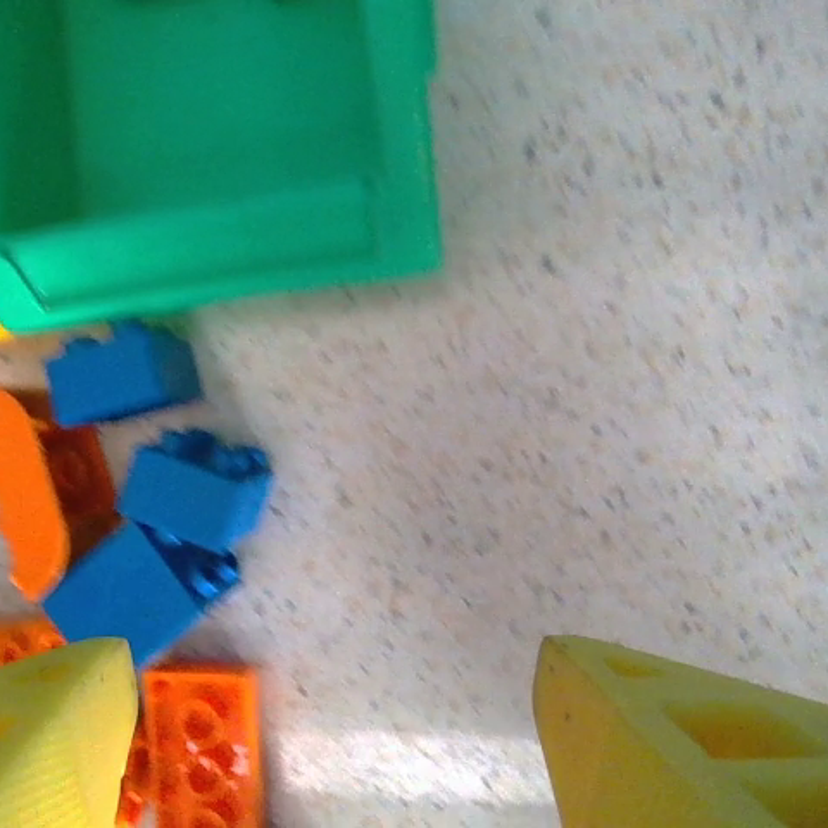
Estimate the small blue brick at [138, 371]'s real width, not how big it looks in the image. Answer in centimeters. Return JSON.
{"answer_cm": 2.1}
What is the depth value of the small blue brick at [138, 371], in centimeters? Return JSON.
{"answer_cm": 17.8}
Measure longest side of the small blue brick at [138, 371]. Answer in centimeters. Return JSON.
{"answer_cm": 4.1}
